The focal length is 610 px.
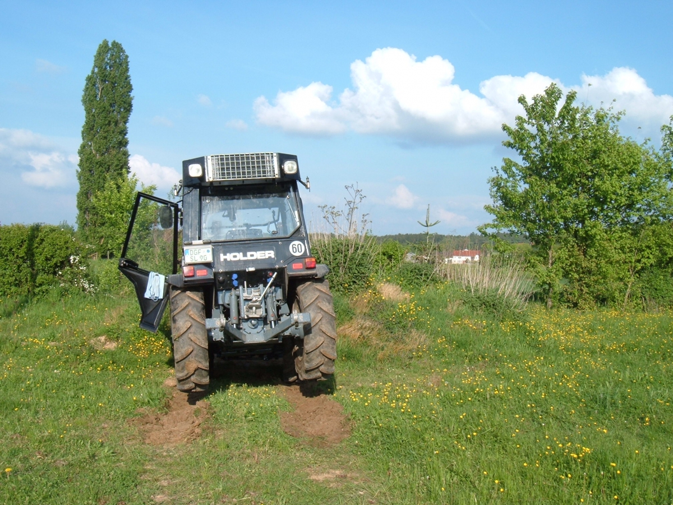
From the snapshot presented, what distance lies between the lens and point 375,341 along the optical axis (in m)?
10.3

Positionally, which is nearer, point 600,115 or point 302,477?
point 302,477

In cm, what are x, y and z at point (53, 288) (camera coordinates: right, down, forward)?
(-615, 77, 1328)

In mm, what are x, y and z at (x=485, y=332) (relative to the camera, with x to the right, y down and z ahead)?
(2731, 1460, 11156)

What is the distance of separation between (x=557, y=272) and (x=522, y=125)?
454 cm

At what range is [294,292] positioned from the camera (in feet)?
25.3

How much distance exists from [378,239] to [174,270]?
6.95 meters

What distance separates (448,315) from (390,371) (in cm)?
292

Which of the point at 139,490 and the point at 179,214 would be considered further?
the point at 179,214

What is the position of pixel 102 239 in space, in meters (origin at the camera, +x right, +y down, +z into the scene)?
(-13.75, -0.78, 35.94)

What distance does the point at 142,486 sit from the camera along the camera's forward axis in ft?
16.4

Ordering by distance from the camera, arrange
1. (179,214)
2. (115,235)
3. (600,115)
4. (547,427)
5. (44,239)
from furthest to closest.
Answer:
1. (115,235)
2. (600,115)
3. (44,239)
4. (179,214)
5. (547,427)

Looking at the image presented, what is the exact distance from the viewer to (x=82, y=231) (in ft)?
120

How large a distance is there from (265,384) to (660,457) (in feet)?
16.3

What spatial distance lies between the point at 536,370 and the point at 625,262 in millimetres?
9549

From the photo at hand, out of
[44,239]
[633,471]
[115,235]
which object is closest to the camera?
[633,471]

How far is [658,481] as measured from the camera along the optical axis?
15.4ft

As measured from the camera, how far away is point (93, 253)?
50.3 ft

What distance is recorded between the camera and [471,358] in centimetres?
999

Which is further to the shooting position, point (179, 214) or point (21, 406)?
point (179, 214)

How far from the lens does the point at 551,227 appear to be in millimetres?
17375

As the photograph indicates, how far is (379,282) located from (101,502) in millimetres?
9337

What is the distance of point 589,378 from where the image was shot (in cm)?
821
